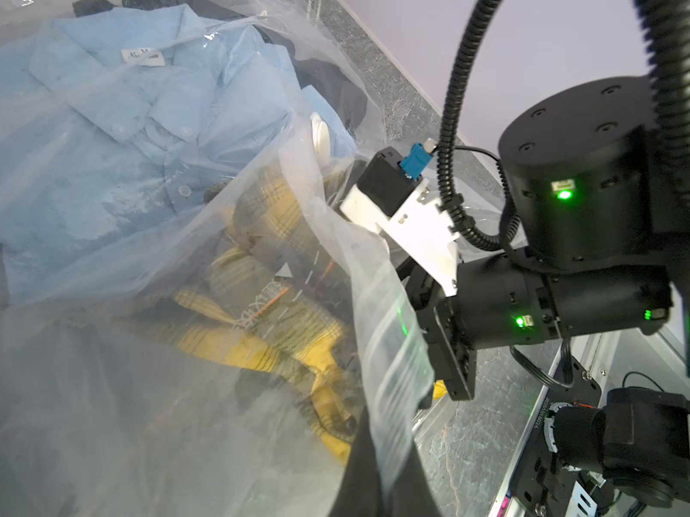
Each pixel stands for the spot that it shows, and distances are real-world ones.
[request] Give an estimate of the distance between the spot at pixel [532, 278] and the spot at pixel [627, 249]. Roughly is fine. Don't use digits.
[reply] Four centimetres.
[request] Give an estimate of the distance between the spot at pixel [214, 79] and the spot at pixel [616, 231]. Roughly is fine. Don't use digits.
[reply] Thirty-five centimetres.
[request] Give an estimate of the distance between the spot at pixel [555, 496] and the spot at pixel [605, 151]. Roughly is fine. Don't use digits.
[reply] Forty-one centimetres.
